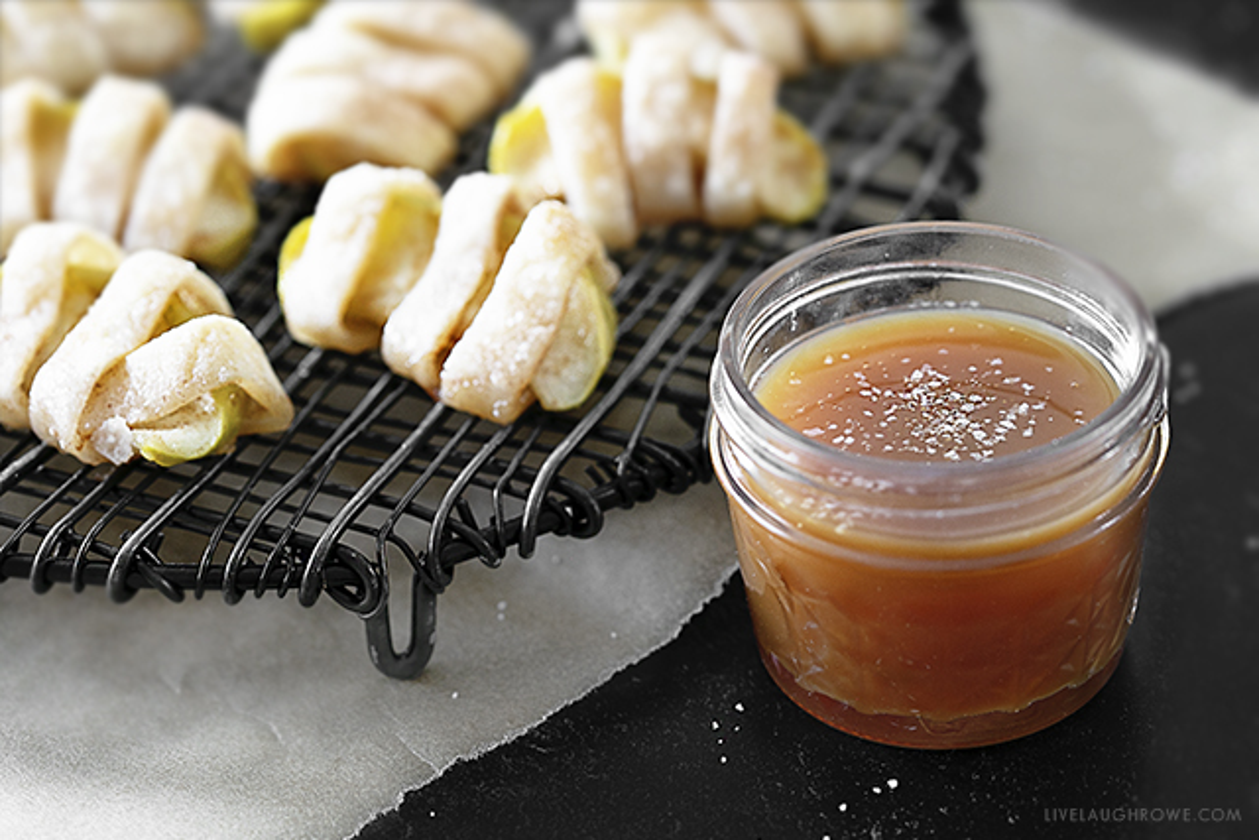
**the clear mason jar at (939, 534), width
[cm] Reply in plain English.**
From the image, the width of the clear mason jar at (939, 534) is estimated at 6.3 centimeters.

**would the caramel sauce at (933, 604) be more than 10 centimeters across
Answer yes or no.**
no

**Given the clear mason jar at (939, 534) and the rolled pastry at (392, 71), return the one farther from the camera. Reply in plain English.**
Between the clear mason jar at (939, 534) and the rolled pastry at (392, 71), the one lying at greater depth is the rolled pastry.

